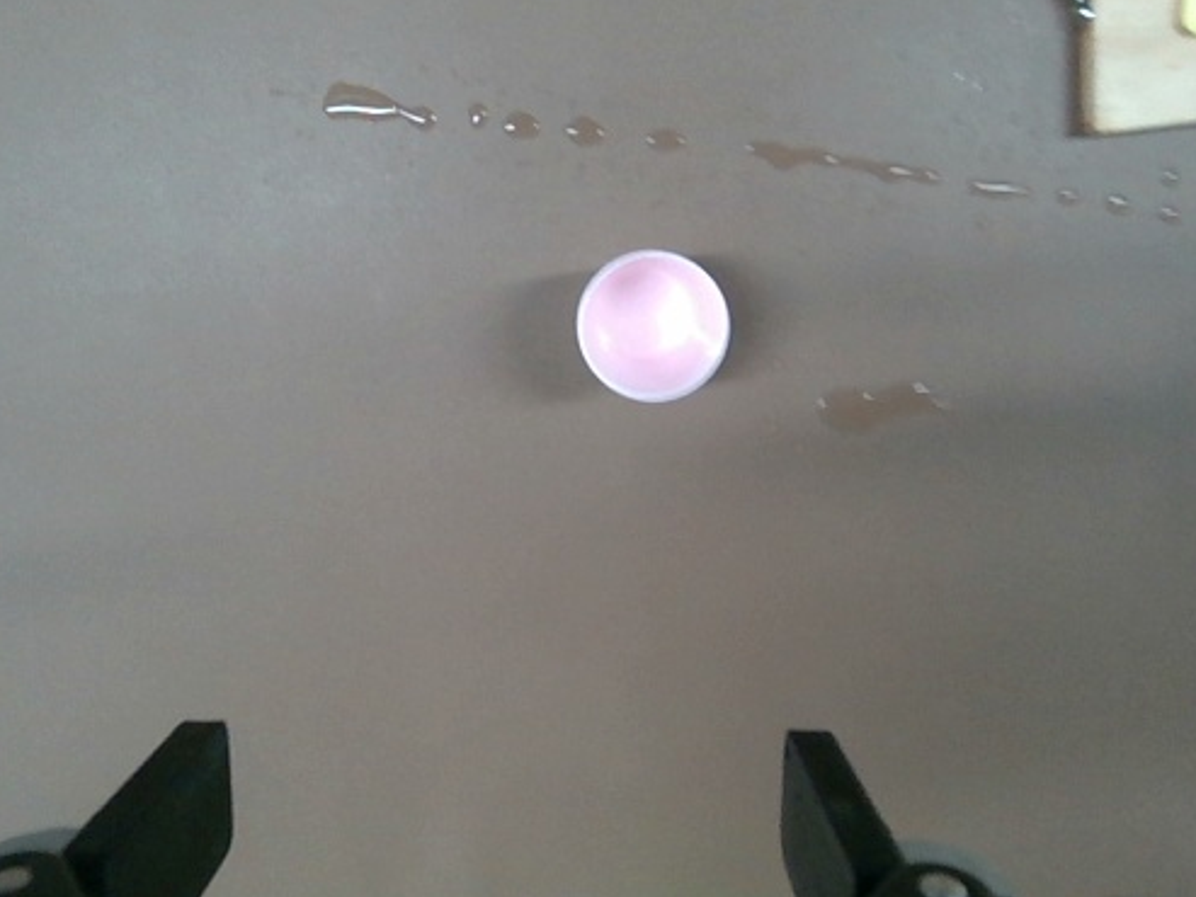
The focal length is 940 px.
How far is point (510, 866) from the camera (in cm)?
65.0
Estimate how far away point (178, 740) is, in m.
0.14
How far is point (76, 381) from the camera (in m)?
0.58
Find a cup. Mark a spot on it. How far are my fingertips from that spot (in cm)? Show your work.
Where the fingertips would meet: at (509, 782), depth ~ 16.4 cm
Cup: at (653, 326), depth ~ 53.2 cm
Ahead = object depth - fingertip depth = 53.2 - 16.4 = 36.8 cm
Right of the fingertips ~ 5.9 cm
Down from the fingertips ~ -11.9 cm
Distance = sqrt(ahead**2 + right**2 + down**2) = sqrt(36.8**2 + 5.9**2 + (-11.9)**2) = 39.1 cm
